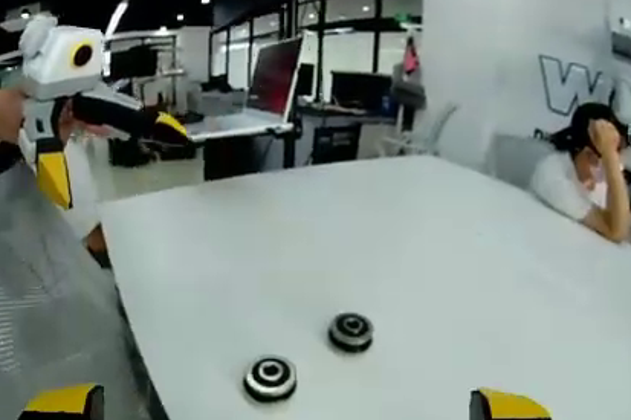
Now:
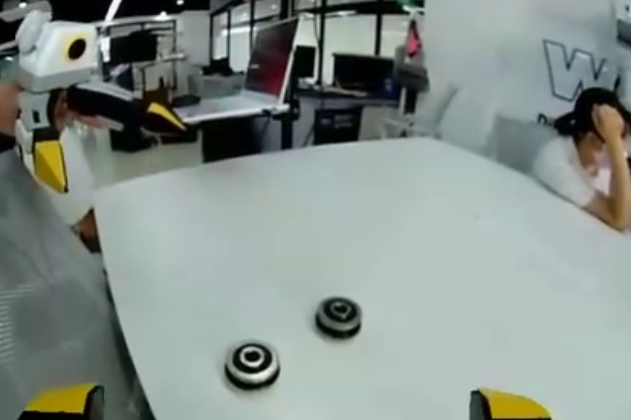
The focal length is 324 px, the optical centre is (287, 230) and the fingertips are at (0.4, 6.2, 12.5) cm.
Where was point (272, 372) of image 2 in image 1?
[289, 386]
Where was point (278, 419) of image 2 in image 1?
out of view
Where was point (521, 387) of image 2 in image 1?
[521, 389]
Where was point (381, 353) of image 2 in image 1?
[391, 368]
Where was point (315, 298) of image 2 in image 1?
[328, 314]
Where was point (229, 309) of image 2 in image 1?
[240, 326]
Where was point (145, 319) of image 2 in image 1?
[160, 335]
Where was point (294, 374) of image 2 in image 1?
[310, 389]
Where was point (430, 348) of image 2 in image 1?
[437, 362]
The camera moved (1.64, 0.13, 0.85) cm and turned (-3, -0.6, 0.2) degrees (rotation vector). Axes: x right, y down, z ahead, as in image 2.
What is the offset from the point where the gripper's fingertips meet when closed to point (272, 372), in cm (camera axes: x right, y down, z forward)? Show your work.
In image 1: (289, 386)
Lens distortion: too large to triangulate
Depth: about 22.9 cm
Right of the camera: about -1.2 cm
Down from the camera: about 10.8 cm
Offset = (right, down, depth) - fingertips = (-1.2, 10.8, 22.9) - (0.4, 6.2, 12.5) = (-1.6, 4.6, 10.4) cm
Between the fingers? no
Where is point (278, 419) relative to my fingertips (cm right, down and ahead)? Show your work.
In image 1: out of view, so can't triangulate
Depth: about 21.0 cm
Right of the camera: about -0.7 cm
Down from the camera: about 13.9 cm
Offset = (right, down, depth) - fingertips = (-0.7, 13.9, 21.0) - (0.4, 6.2, 12.5) = (-1.1, 7.7, 8.5) cm
Between the fingers? no
